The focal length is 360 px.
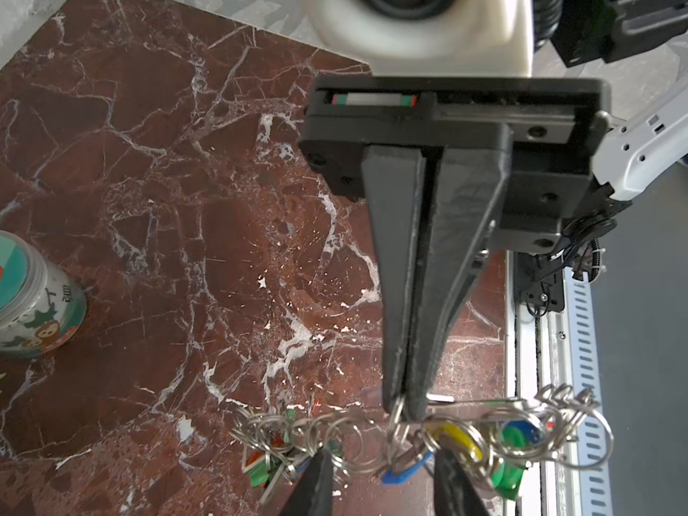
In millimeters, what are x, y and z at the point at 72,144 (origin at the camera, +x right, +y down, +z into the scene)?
(-329, -129, 485)

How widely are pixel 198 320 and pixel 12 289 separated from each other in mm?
146

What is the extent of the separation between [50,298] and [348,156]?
351 mm

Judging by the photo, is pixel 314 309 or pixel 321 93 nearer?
pixel 321 93

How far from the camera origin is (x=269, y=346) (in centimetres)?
40.4

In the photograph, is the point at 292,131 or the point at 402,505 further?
the point at 292,131

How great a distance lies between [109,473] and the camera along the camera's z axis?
345 mm

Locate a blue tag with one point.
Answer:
(403, 476)

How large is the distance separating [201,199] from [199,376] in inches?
8.04

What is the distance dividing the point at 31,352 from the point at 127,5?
19.77 inches

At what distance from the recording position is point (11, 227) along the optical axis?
17.02 inches

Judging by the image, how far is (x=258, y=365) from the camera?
0.40m

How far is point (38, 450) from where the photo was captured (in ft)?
1.14

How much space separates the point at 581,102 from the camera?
10.4cm

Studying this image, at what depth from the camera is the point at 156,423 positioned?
0.36 metres

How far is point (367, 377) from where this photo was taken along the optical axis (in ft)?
1.31

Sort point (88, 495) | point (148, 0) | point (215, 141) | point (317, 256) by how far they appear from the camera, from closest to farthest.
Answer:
1. point (88, 495)
2. point (317, 256)
3. point (215, 141)
4. point (148, 0)

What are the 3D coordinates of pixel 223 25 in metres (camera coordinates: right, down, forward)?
(-0.189, -0.349, 0.609)
